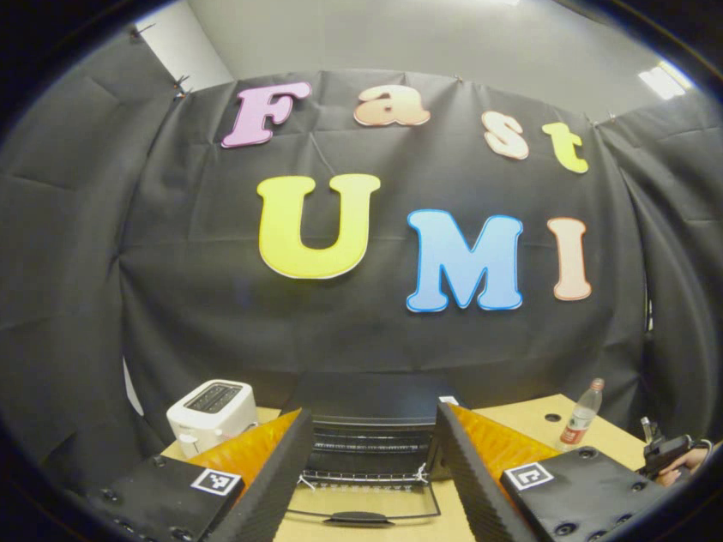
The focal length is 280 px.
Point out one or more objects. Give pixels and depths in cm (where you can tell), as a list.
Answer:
- wire rack (364, 481)
- black electric oven (370, 395): 48.6 cm
- white toaster (212, 406): 43.6 cm

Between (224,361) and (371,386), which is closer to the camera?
(371,386)

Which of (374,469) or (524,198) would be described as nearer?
(374,469)

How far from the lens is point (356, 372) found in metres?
0.703

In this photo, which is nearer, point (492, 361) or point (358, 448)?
point (358, 448)

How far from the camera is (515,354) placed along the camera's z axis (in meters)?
0.701

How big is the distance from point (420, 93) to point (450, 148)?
0.980 ft

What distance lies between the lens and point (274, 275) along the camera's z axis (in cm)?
71.5

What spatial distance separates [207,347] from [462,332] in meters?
0.746

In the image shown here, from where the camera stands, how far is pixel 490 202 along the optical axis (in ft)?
2.469

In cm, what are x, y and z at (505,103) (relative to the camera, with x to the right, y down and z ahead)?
(56.2, -77.6, 78.3)

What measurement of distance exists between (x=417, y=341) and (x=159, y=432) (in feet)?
3.323

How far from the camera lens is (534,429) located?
50.3cm

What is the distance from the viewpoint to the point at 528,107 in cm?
78.0

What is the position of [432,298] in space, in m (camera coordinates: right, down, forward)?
(0.194, 0.082, 0.725)

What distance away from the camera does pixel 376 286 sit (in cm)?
72.3

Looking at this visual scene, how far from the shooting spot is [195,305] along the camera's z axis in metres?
0.696

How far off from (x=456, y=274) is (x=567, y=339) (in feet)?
1.604
